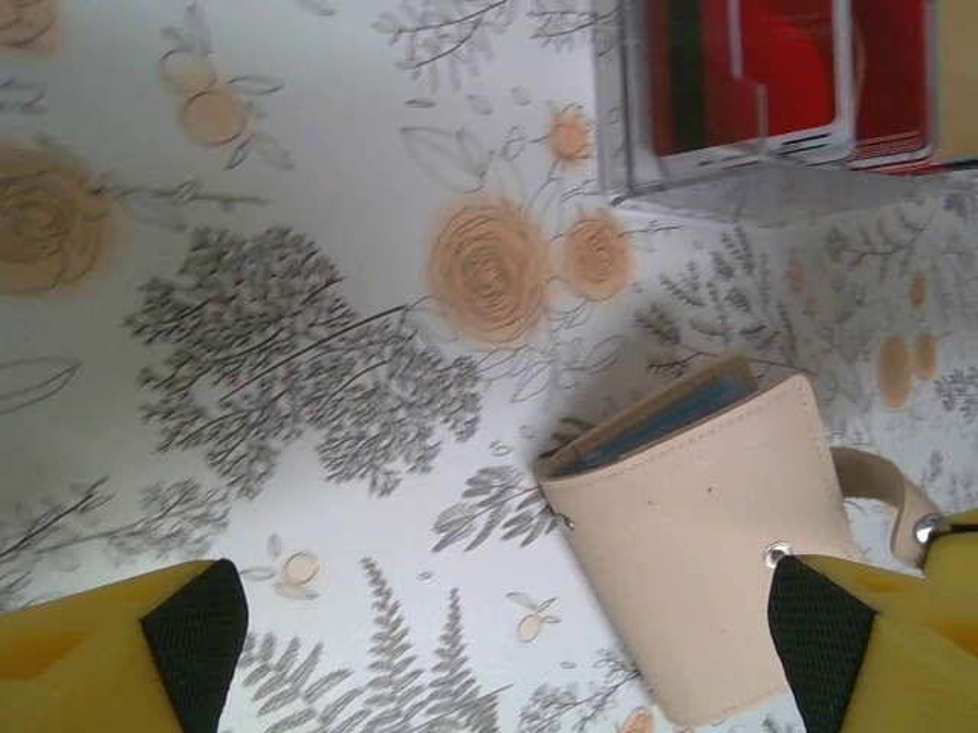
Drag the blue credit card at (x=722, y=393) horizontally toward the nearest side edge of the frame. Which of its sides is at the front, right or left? Right
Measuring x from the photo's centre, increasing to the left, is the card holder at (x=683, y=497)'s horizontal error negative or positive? Negative
